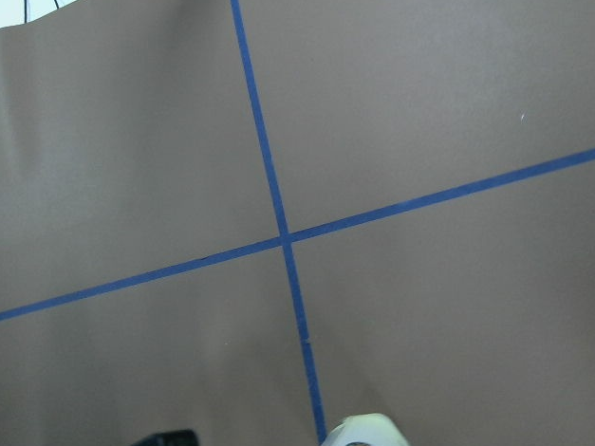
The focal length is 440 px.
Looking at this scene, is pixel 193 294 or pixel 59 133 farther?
pixel 59 133

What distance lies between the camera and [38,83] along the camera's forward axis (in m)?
0.583

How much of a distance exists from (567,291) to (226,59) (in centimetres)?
43.4

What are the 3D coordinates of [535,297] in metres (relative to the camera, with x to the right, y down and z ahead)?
(0.216, 0.068, 0.396)

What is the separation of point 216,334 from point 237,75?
0.295 metres

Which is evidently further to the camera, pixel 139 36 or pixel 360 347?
pixel 139 36

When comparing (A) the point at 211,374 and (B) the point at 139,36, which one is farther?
(B) the point at 139,36

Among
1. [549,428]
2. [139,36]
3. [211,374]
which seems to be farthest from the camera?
[139,36]

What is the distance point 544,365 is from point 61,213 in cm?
54.7

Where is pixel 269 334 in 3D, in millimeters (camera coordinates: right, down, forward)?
(-28, 114, 449)

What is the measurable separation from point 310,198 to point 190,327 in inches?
7.45

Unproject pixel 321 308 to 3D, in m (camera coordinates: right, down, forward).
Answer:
(0.024, 0.086, 0.441)

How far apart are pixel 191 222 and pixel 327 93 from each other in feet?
0.685

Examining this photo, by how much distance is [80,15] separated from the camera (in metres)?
0.586

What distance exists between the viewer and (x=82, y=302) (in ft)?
1.669

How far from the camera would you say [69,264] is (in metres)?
0.522

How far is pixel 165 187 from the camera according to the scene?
0.508 metres

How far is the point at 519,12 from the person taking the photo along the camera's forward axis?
44.4cm

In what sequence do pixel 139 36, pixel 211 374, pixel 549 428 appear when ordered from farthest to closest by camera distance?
pixel 139 36 > pixel 211 374 > pixel 549 428

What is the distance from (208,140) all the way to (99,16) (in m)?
0.250

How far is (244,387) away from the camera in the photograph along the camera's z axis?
446mm

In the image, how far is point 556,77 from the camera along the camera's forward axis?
1.392 feet

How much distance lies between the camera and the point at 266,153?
485 millimetres
